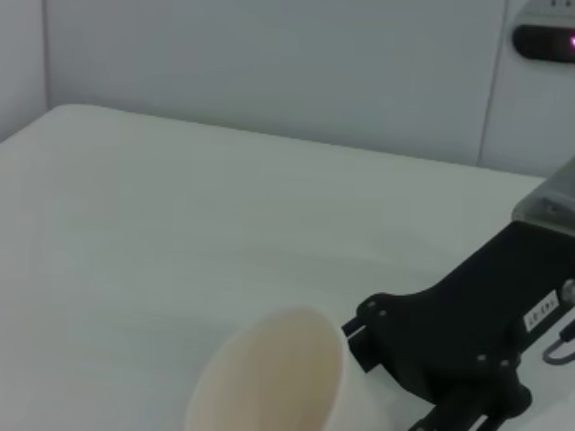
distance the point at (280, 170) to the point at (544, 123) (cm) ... 21.7
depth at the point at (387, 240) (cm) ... 70.9
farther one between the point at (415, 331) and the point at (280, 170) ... point at (280, 170)
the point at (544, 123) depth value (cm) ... 82.6
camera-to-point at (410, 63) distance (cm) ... 83.0
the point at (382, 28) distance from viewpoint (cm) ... 82.3
